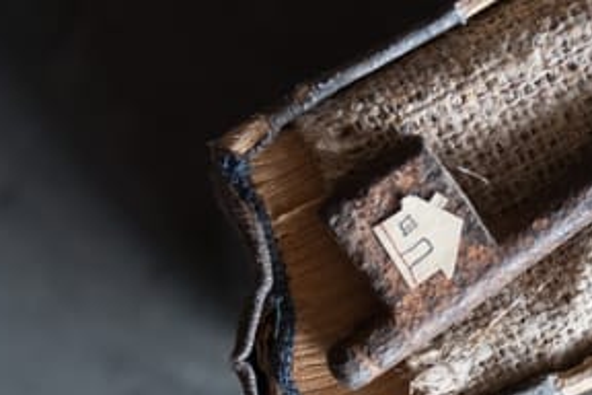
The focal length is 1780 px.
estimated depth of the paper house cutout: 27.4cm.
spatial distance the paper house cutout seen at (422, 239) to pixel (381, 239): 0.6cm.
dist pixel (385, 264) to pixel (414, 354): 1.8cm.
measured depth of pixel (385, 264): 27.5cm.
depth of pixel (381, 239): 27.4cm.
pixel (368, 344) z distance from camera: 27.8cm.
